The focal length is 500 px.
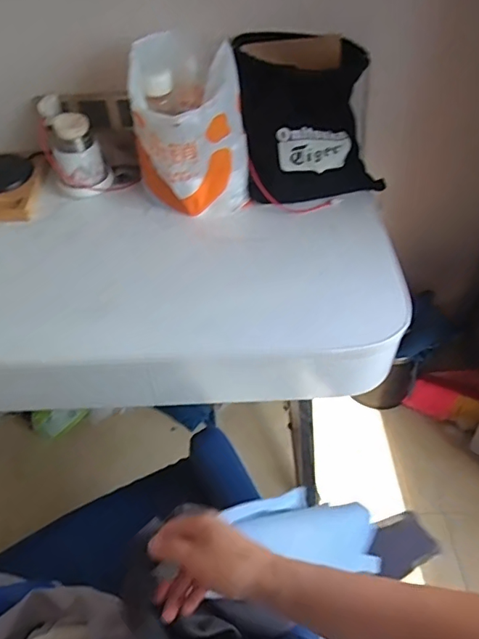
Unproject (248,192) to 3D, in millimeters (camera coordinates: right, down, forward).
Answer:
(19, -269, 1062)

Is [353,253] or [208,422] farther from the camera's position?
[208,422]

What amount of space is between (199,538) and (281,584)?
0.260 feet

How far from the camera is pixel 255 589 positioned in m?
0.412

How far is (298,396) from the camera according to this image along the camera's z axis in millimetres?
947

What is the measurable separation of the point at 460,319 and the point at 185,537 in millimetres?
1201

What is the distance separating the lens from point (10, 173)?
44.71 inches

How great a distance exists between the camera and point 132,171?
1.137 meters

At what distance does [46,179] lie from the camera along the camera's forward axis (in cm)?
113.5

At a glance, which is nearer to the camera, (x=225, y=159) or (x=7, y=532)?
(x=225, y=159)

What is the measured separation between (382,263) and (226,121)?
15.61 inches

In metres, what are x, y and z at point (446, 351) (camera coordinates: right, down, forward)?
(0.599, 0.091, 1.454)

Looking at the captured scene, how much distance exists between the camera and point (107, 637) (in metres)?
0.615

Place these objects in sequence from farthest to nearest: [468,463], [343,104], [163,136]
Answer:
[468,463] → [343,104] → [163,136]

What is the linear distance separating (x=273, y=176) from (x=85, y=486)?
1090 mm

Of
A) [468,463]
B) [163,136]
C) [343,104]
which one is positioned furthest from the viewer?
[468,463]

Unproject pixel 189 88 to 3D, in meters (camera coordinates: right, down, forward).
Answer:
(-0.103, -0.469, 1.023)

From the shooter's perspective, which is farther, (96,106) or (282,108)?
(96,106)

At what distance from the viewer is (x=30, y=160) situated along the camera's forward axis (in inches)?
46.94

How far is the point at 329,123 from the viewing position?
1.025 metres

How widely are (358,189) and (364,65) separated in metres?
0.242

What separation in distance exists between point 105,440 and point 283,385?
2.777 ft

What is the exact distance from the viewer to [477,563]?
1300mm
